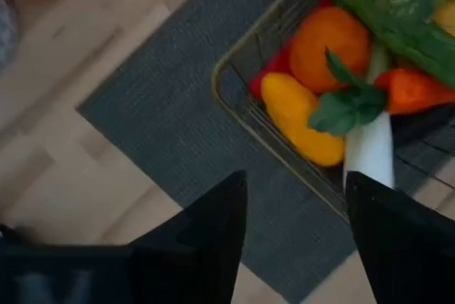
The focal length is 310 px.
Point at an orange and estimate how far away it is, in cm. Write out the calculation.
Position in the image: (339, 42)
Opposite edges: (305, 85), (355, 18)
Size in the image = √((355 − 305)² + (85 − 18)²) = 84 px
Physical size ≈ 7.2 cm
Depth = focal length × physical size / size in the image = 310 × 7.2 / 84 = 26.6 cm
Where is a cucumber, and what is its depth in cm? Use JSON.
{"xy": [442, 52], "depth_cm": 23.3}
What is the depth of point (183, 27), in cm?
34.0
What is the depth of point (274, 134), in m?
0.366
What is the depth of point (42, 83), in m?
0.331
